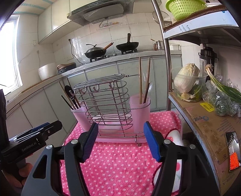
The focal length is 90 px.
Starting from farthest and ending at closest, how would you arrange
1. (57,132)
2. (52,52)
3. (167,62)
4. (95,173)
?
(52,52) → (57,132) → (167,62) → (95,173)

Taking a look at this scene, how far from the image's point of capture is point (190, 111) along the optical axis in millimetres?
341

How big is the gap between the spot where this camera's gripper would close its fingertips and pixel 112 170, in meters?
0.21

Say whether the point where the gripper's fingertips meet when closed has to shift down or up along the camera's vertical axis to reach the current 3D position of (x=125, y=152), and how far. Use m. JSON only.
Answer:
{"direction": "down", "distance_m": 0.149}

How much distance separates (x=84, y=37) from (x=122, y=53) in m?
0.81

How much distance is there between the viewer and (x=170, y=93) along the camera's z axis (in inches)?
20.98

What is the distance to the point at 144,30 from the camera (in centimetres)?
118.3

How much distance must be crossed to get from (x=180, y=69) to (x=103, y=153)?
0.62 metres

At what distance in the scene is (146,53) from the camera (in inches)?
34.64

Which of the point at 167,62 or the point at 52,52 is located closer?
the point at 167,62

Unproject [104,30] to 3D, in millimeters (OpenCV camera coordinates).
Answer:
(-288, -1166, 1232)

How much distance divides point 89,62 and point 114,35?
2.105ft

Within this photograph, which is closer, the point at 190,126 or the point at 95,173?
the point at 95,173

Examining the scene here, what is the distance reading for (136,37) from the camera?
1263 millimetres

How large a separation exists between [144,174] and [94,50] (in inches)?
51.62

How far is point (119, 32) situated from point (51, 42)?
1.42 meters

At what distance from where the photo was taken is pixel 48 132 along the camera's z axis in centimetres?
11.4

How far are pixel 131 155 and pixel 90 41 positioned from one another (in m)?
1.69

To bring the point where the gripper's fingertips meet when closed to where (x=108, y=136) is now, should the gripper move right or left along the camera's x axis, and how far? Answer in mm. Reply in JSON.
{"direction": "left", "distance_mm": 47}

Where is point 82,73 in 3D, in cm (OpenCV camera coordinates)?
(-46.8, -31.8, 103.2)

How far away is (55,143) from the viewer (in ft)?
2.55

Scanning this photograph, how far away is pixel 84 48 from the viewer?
1383 millimetres

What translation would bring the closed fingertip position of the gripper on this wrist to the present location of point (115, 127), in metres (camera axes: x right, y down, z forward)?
(-0.022, 0.079, 0.239)

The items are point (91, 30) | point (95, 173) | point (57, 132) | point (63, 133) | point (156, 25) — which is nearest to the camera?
point (95, 173)

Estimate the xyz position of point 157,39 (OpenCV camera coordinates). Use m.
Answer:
(0.605, -1.009, 1.228)

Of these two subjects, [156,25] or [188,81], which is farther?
[156,25]

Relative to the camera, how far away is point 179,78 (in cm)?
39.8
